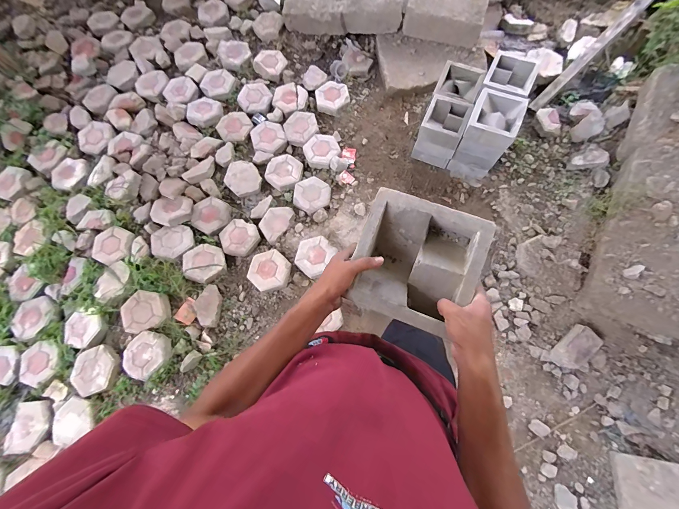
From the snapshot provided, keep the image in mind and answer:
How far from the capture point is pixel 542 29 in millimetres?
1778

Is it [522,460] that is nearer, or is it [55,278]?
[522,460]

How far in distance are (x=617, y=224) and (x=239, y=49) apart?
227.8 cm

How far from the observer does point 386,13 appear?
1678mm

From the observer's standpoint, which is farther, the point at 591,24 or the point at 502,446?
the point at 591,24

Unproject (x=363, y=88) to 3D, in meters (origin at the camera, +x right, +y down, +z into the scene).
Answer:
(0.155, -1.056, 1.864)

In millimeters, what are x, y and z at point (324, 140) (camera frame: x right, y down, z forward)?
(-90, -662, 1699)

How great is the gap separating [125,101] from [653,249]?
286.7 cm

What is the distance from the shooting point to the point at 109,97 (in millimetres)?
1870

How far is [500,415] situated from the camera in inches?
14.29

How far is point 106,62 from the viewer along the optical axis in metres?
1.950

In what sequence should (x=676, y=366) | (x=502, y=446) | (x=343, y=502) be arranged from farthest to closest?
1. (x=676, y=366)
2. (x=502, y=446)
3. (x=343, y=502)

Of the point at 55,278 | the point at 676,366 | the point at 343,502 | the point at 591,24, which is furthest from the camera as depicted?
the point at 591,24

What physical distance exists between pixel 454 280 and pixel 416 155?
134.8 centimetres

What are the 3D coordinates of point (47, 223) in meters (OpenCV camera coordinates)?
(-1.552, -0.167, 1.557)

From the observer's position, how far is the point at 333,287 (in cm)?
45.9

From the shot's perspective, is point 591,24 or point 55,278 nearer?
point 55,278

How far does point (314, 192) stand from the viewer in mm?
1610

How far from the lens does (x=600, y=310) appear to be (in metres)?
1.267

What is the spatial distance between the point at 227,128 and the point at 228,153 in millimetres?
159

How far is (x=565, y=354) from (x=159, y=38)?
3.004 meters

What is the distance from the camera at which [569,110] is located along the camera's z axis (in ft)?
5.327

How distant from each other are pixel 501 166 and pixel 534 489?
1.538 m
